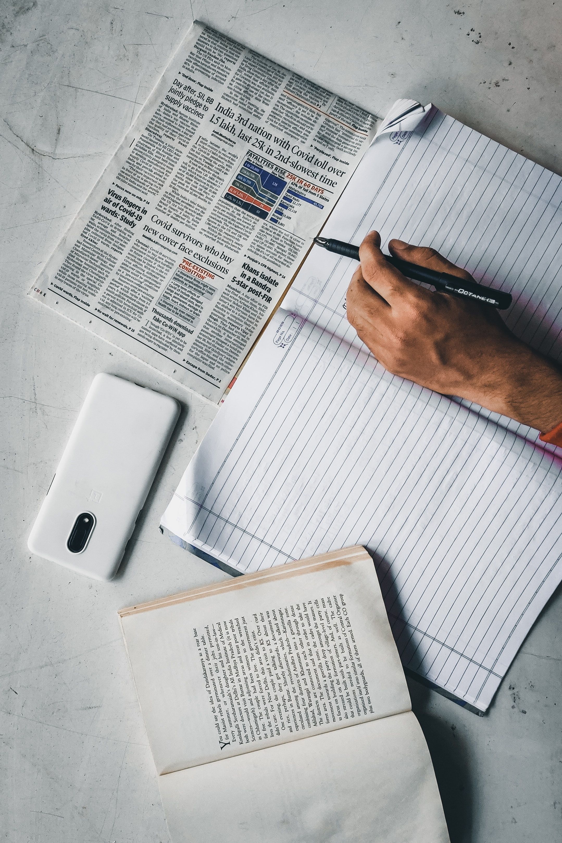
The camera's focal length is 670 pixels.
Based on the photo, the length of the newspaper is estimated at 27 cm.
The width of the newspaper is 18 cm.
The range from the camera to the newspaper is 55 cm.
